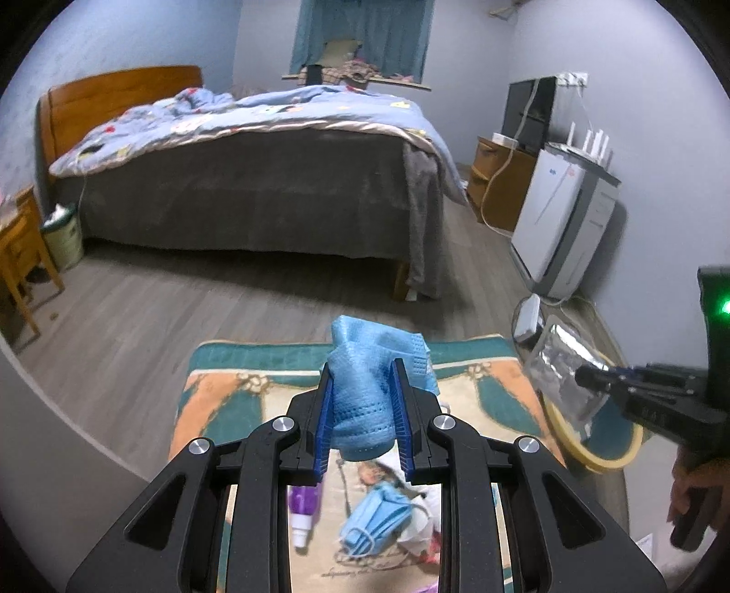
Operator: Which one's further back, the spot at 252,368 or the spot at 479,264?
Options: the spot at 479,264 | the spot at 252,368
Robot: the spot at 479,264
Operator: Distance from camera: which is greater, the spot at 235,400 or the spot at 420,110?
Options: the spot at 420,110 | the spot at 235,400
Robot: the spot at 420,110
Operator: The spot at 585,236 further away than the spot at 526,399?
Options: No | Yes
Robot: Yes
